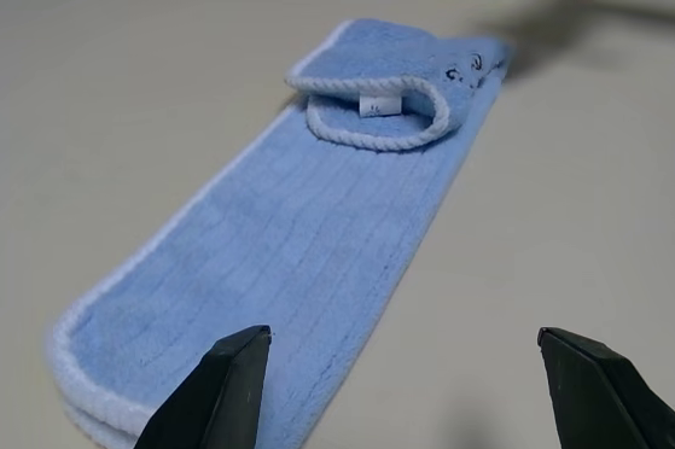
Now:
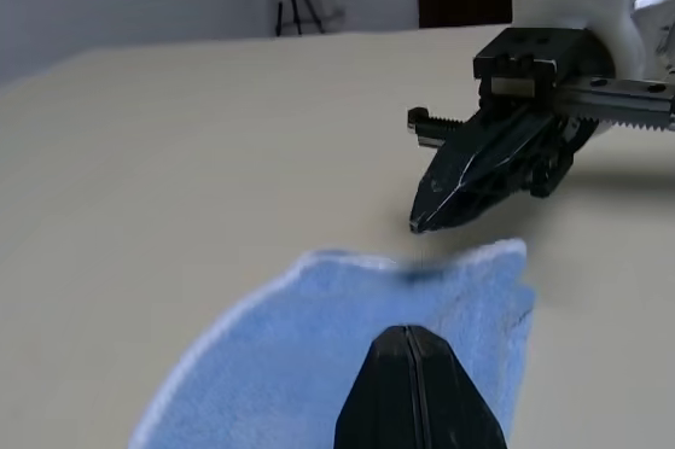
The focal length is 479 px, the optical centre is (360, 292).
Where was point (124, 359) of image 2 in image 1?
[146, 160]
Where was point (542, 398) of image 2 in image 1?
[501, 204]
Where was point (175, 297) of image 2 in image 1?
[190, 119]
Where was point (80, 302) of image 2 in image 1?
[100, 118]
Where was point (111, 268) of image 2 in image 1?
[128, 95]
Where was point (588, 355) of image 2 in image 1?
[544, 178]
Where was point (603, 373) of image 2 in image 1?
[553, 191]
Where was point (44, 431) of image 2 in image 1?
[78, 206]
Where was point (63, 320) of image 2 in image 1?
[86, 131]
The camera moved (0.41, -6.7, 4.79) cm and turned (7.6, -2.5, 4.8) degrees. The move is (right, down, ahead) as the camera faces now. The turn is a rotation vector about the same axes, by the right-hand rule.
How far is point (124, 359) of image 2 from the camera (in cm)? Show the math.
In image 1: (146, 160)
Lens distortion: small
Corrected for the turn = (146, 160) rotated by (-7.6, 2.5, -4.8) degrees = (168, 245)
Shift in y = 245 - 359 = -114 px
Pixels from centre = 245 - 292 = -47 px
Depth = (focal length * move down - pixels from centre * move ahead) / shift = (479 * (-6.7) - (-47) * 4.79) / (-114) = (-3209.3 - (-225.13)) / (-114) = -2984.17 / (-114) = 26.2 cm
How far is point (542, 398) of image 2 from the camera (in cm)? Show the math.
In image 1: (501, 204)
Lens distortion: small
Corrected for the turn = (501, 204) rotated by (-7.6, 2.5, -4.8) degrees = (516, 255)
Shift in y = 255 - 398 = -143 px
Pixels from centre = 255 - 292 = -37 px
Depth = (focal length * move down - pixels from centre * move ahead) / shift = (479 * (-6.7) - (-37) * 4.79) / (-143) = (-3209.3 - (-177.23)) / (-143) = -3032.07 / (-143) = 21.2 cm
